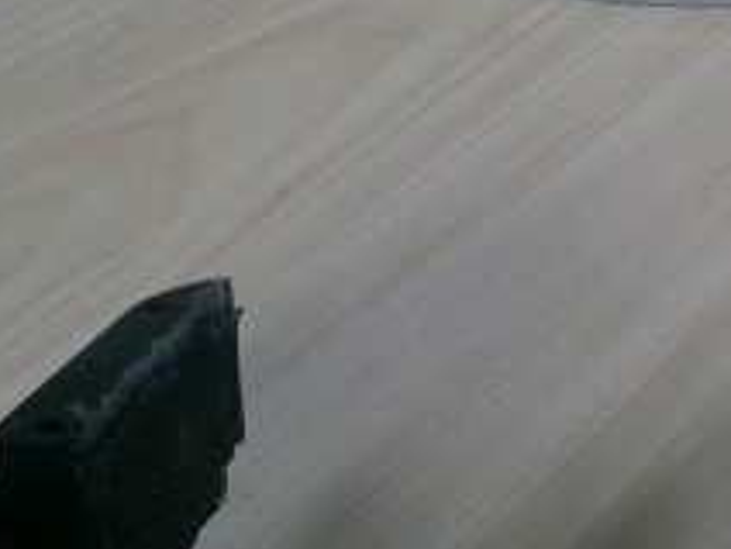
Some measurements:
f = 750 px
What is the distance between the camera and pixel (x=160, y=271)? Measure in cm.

15.3

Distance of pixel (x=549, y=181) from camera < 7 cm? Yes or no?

no

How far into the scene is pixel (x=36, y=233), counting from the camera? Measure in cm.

16.0

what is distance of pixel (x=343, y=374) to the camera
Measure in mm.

138

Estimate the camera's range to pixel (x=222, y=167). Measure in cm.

16.4

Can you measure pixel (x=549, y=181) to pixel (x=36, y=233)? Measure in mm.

105

